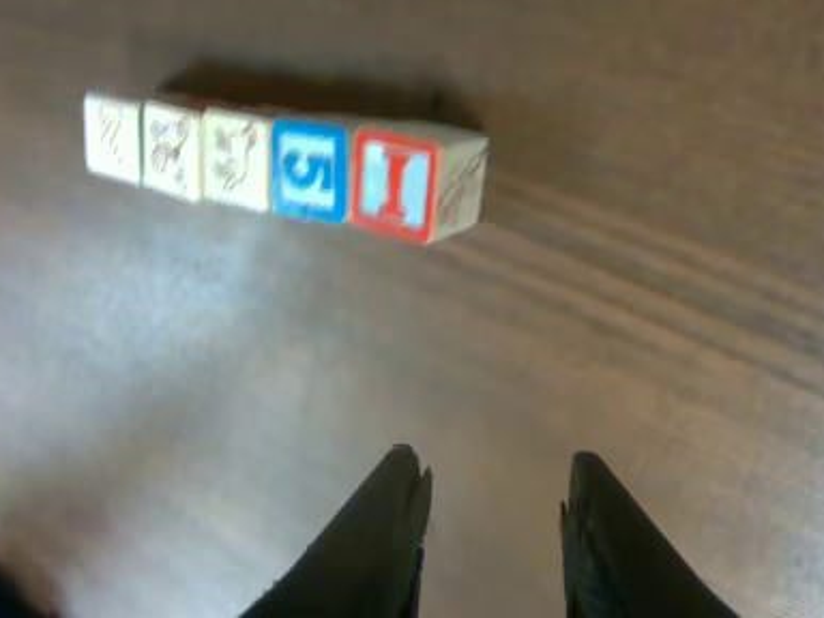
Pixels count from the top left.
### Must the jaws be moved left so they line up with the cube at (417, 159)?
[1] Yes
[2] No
[1] Yes

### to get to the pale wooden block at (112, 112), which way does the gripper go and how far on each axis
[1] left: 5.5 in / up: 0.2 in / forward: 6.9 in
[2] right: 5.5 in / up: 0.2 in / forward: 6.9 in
[1] left: 5.5 in / up: 0.2 in / forward: 6.9 in

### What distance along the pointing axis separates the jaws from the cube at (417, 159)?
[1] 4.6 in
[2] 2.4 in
[1] 4.6 in

